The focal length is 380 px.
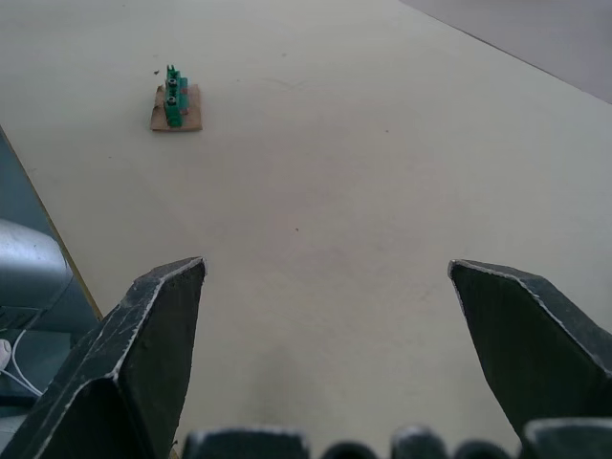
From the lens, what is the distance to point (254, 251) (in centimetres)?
17.4

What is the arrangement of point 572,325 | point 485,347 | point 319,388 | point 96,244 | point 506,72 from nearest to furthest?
point 572,325 < point 485,347 < point 319,388 < point 96,244 < point 506,72

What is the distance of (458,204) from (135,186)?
172 mm

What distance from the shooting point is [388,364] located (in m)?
0.144

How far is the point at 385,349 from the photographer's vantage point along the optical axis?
0.148 m

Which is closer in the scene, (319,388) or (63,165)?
(319,388)

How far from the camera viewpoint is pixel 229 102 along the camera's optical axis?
24.9 centimetres

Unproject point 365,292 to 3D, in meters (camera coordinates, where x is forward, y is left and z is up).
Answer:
(0.166, -0.024, -0.030)

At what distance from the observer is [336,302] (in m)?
0.161

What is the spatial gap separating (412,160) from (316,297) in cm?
11.4

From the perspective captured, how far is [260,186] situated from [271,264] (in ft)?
0.164

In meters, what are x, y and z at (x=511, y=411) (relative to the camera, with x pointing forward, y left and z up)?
(0.078, -0.042, -0.039)

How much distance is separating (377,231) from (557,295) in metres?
0.119

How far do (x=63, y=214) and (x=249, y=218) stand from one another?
8.7cm

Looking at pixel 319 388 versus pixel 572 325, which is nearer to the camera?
pixel 572 325

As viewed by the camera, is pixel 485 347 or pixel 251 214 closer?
pixel 485 347

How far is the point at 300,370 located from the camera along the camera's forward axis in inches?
5.49

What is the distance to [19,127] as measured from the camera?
215 mm

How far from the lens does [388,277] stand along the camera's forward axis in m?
0.172

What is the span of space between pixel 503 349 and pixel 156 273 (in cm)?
7.7

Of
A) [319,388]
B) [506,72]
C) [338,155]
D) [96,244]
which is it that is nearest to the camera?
[319,388]

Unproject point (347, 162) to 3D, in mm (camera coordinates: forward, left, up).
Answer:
(221, -22, 36)

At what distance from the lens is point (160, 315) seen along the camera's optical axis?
7.1 cm
